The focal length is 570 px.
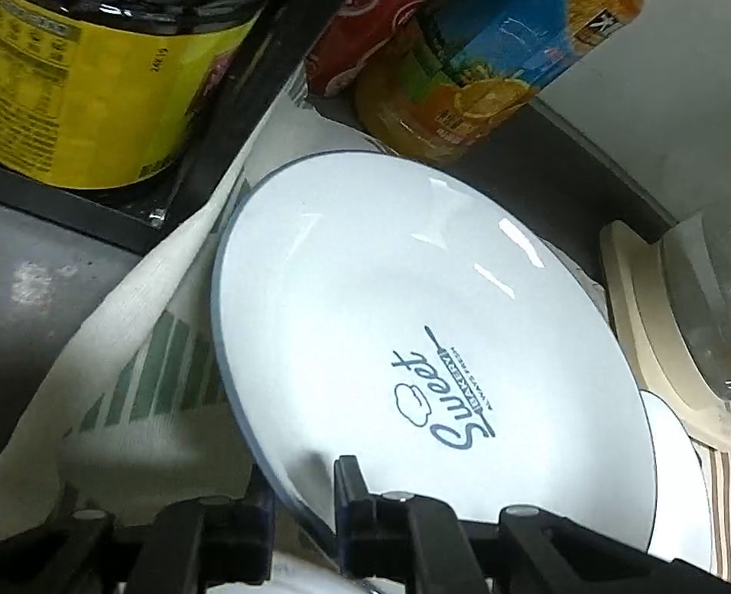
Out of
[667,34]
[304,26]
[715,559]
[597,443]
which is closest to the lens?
[304,26]

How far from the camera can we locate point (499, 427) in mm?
223

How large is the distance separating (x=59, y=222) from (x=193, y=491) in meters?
0.113

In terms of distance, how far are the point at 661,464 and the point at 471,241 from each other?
0.777 feet

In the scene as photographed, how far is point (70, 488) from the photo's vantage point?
0.514ft

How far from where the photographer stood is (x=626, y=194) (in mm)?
439

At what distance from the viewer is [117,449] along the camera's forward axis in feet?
0.564

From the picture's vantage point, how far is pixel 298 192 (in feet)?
0.658

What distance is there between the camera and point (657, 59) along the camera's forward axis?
343 millimetres

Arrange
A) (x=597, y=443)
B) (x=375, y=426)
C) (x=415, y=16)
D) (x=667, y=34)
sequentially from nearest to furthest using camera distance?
1. (x=375, y=426)
2. (x=597, y=443)
3. (x=415, y=16)
4. (x=667, y=34)

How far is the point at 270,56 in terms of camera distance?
5.27 inches

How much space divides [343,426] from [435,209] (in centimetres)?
10.2

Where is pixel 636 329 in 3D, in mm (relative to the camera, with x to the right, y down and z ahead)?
(195, 20, 376)

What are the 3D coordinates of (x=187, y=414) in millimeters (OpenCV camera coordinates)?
(-63, 41, 192)

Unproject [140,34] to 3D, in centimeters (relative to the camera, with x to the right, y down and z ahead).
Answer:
(-5.7, -7.1, 13.1)

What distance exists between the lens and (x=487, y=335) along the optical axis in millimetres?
241

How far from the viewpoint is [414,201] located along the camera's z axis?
0.234m

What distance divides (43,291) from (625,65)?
0.384 meters

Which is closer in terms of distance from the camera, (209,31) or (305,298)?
(209,31)

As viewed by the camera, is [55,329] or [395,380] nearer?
[55,329]

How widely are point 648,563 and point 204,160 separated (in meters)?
0.157

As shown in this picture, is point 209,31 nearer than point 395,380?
Yes
